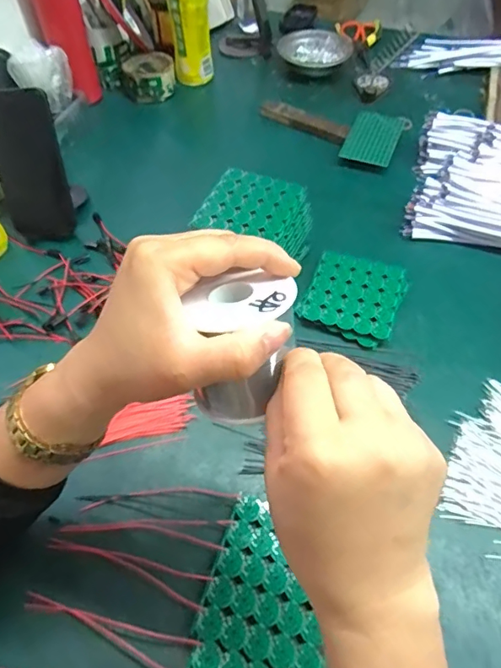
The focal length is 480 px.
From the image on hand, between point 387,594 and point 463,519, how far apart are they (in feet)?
0.803

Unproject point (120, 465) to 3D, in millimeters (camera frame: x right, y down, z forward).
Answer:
(-118, 119, 432)

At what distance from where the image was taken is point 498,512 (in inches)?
15.83

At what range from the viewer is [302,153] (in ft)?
2.361

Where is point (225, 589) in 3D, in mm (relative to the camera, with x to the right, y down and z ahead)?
(-19, 195, 365)

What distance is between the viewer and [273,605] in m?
0.359

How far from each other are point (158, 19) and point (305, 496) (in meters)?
0.901

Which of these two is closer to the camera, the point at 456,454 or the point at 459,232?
the point at 456,454

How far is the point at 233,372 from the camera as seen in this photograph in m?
0.218

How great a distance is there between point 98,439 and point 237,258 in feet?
0.480

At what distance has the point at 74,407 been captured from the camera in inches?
9.90

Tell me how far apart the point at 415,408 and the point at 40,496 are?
33.4 centimetres

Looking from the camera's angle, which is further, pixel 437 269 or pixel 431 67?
pixel 431 67

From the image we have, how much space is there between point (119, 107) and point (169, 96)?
89 millimetres

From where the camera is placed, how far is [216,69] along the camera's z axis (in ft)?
2.902

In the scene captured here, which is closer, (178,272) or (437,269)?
(178,272)

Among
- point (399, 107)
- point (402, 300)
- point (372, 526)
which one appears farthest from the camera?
point (399, 107)

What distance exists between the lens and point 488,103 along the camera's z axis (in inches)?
30.39

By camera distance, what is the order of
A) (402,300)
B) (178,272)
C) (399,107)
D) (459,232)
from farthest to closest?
(399,107), (459,232), (402,300), (178,272)

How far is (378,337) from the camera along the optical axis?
0.501 metres

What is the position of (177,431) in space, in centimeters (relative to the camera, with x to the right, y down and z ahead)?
(-6.9, 9.2, 45.3)

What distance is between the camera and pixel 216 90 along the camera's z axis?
2.843 ft

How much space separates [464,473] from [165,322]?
1.072ft
